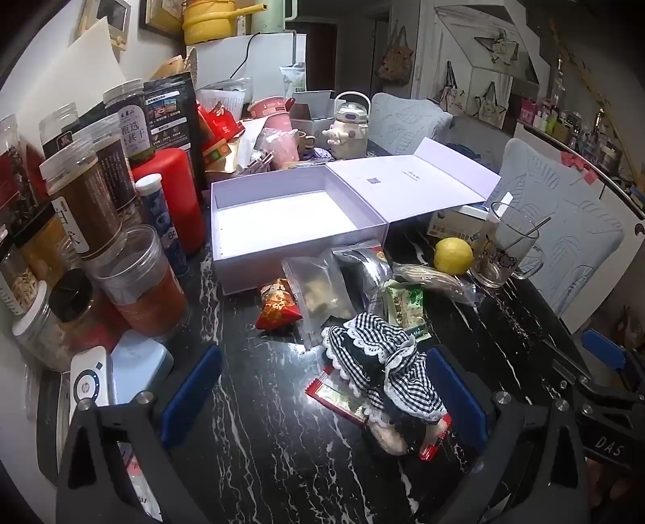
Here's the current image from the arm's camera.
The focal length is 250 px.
### Tell me the distance between the camera and the doll at (387, 371). Measure in millimeters. A rough figure will do. Write numbers in words. Write "unknown" for anything that's not in the picture.
One hundred fifty-eight millimetres.

### Point to a snack packet. Write "unknown" for anything that's not in the picture.
(343, 399)

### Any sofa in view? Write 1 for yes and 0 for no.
0

